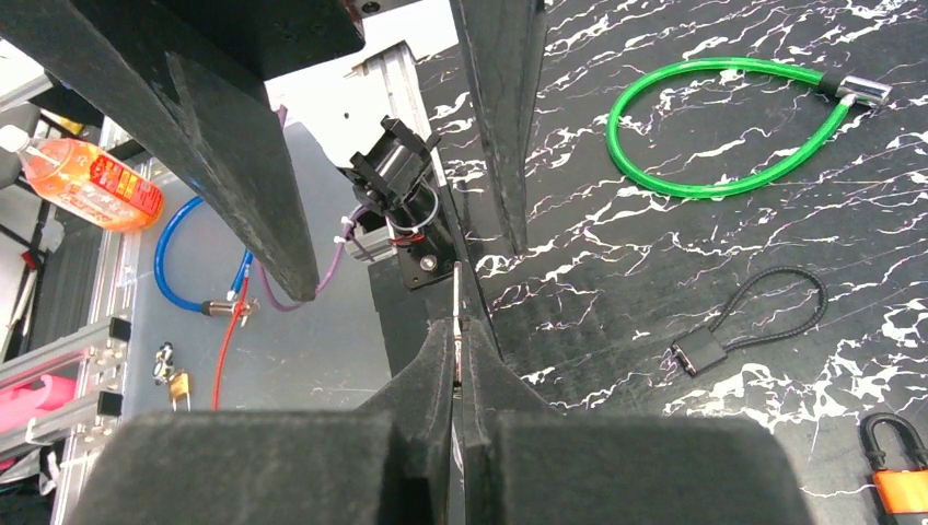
The orange padlock lies to the gripper's right.
Projected onto the approach axis, the distance from the fingertips to the orange padlock comes to 0.8 cm.
